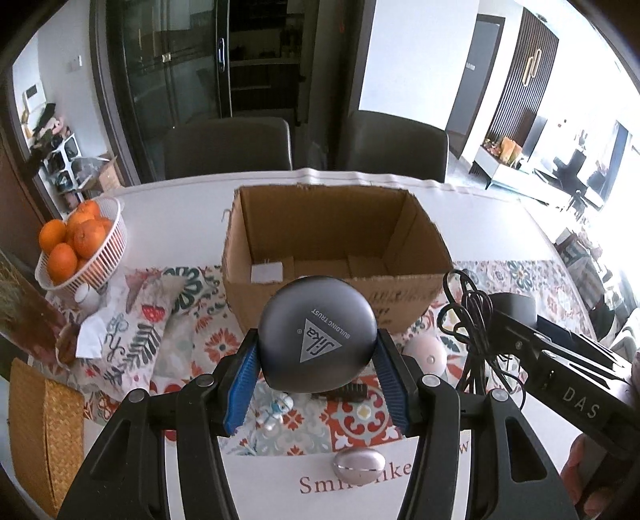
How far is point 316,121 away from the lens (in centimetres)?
139.9

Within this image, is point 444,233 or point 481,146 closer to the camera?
point 444,233

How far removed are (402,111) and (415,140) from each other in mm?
697

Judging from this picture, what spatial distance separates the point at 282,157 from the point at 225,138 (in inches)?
6.55

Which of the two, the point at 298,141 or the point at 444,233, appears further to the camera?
the point at 298,141

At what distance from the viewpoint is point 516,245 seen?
51.2cm

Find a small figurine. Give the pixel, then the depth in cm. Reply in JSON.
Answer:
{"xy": [276, 412], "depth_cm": 25.6}

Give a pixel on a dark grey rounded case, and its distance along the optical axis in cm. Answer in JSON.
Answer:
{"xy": [316, 334], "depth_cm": 10.1}

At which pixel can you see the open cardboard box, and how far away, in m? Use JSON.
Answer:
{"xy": [336, 240], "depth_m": 0.376}

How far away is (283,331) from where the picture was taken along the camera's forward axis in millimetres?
101

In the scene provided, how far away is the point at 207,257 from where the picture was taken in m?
0.406

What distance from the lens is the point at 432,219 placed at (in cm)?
52.0

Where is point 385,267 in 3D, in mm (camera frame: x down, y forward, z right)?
(-9, 407, 115)

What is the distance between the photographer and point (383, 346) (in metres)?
0.100

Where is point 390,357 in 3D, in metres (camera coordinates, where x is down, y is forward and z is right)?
(0.034, 0.092, 0.029)

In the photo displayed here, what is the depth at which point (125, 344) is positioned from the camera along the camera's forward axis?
0.238 m

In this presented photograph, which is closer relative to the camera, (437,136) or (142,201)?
(142,201)

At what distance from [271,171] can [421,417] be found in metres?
0.612

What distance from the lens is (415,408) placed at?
0.067 metres

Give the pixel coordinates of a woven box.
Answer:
[44,436]

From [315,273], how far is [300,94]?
1415mm
